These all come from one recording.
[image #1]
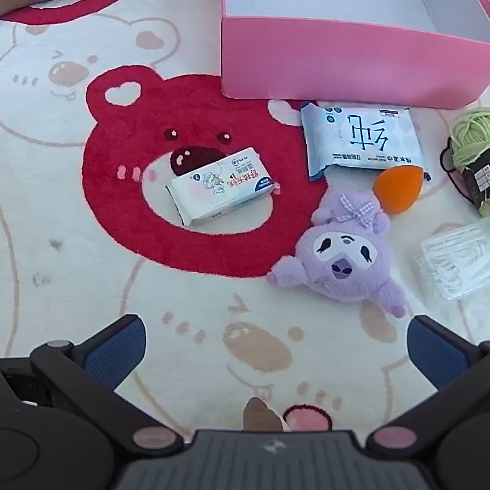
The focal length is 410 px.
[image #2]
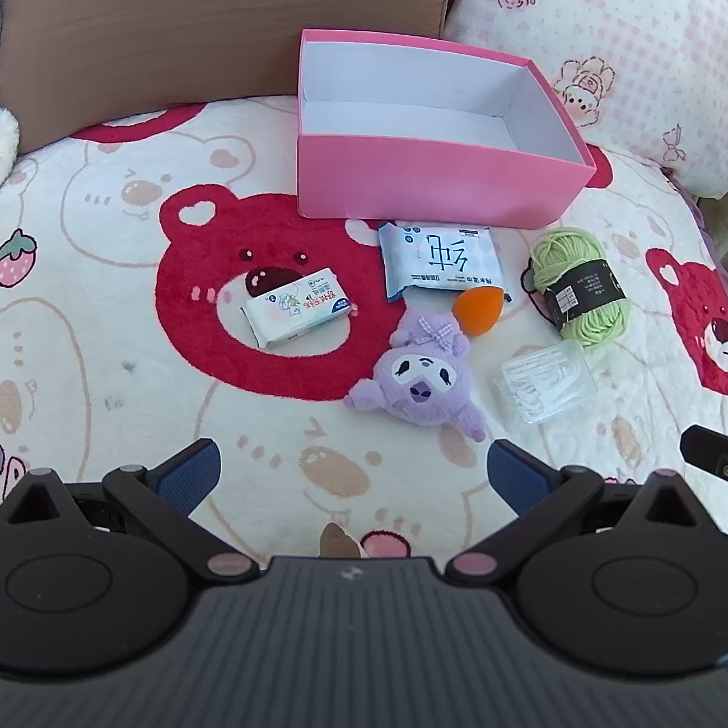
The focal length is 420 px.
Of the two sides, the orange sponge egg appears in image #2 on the right.
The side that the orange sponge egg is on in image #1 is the right.
